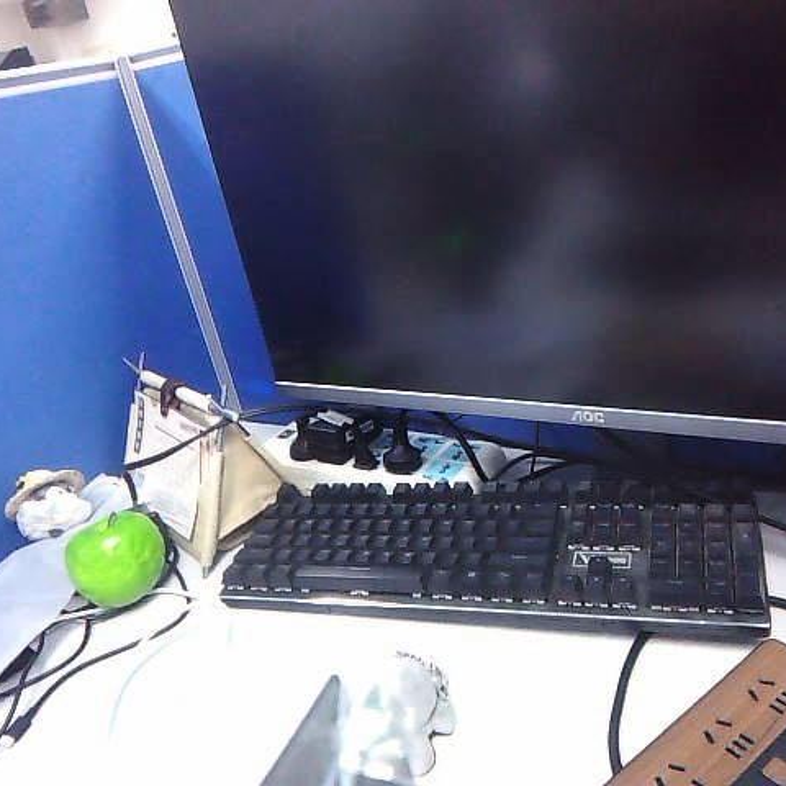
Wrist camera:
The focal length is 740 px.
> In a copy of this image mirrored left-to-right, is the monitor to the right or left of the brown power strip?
right
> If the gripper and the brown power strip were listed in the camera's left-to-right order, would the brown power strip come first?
no
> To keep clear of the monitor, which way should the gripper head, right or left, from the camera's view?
left
